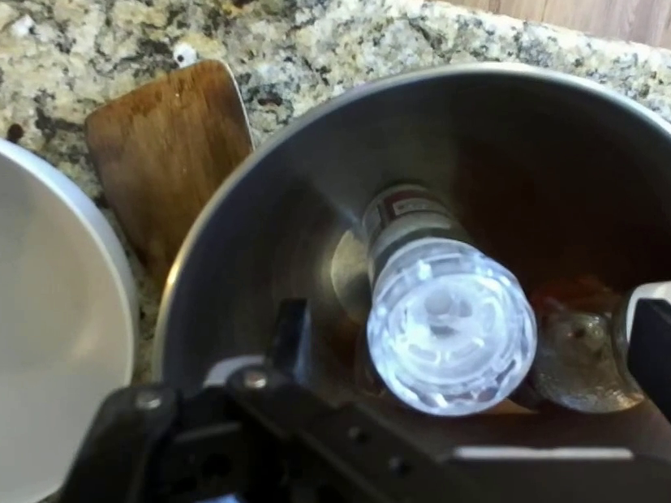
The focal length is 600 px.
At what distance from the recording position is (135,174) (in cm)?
27.7

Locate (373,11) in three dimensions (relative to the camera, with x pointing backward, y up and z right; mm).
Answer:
(-275, 111, 18)

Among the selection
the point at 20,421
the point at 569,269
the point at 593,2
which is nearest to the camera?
the point at 569,269

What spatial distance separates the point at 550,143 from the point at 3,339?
271mm

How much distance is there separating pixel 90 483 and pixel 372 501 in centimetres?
4.2

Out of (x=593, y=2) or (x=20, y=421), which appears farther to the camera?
(x=593, y=2)

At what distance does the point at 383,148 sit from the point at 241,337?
3.95 inches

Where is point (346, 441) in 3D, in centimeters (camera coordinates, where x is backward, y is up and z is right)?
(-9.0, -2.9, 0.2)

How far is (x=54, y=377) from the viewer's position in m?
0.30

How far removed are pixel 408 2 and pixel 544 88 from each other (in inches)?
5.02

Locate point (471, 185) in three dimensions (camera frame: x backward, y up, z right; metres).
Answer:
(-0.281, 0.031, 0.065)

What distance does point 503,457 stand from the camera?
3.78 inches

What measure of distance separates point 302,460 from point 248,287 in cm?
15.3

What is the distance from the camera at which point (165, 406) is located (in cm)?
10.6

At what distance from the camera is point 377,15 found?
27.5 centimetres

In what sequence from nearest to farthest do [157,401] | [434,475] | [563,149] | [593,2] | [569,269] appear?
[434,475] → [157,401] → [563,149] → [569,269] → [593,2]

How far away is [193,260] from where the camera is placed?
17.3 centimetres

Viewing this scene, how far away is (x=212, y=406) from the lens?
0.11m

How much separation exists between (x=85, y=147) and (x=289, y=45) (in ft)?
0.35

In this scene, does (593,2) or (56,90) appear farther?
(593,2)

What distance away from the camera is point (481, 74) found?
16.2 centimetres

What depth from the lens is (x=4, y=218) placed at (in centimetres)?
28.6
